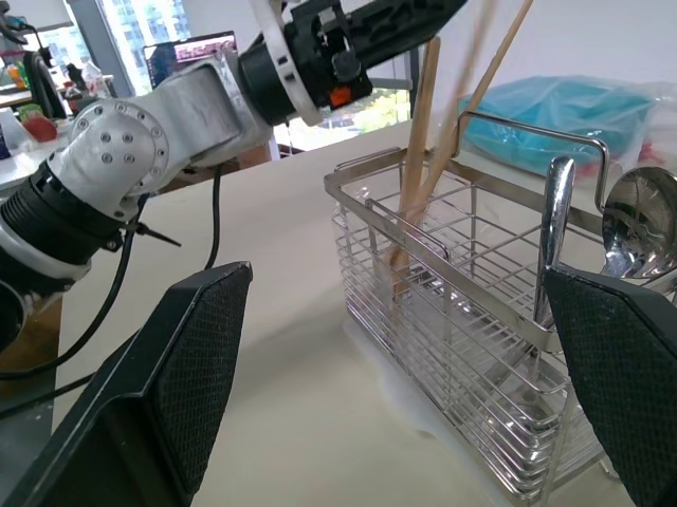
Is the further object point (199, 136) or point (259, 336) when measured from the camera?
point (259, 336)

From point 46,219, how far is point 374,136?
671 mm

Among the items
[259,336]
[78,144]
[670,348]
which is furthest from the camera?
[259,336]

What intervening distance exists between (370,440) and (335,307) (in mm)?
144

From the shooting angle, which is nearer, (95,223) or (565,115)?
(95,223)

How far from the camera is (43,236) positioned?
233 mm

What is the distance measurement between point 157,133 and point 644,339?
238 mm

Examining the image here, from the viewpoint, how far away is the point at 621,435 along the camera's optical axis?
0.237 ft

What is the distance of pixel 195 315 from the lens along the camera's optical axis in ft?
0.23

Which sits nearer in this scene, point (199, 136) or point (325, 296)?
point (199, 136)

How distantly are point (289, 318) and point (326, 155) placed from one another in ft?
1.46

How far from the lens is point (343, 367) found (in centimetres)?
34.0

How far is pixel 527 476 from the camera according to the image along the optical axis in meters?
0.22

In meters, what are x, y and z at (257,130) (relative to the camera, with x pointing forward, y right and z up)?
(0.245, -0.044, 0.072)

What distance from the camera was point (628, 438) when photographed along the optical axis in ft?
0.23

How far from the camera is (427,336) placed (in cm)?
28.0

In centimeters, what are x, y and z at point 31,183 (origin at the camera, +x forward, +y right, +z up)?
(23.5, -17.1, 3.9)

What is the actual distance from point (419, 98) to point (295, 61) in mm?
75

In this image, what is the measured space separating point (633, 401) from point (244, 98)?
0.23 metres

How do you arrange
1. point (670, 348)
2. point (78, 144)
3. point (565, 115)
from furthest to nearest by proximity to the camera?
point (565, 115) > point (78, 144) > point (670, 348)

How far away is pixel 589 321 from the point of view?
0.08 metres

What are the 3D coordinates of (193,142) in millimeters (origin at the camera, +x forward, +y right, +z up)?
(238, -80, 63)

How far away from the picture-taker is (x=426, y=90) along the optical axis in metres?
0.24
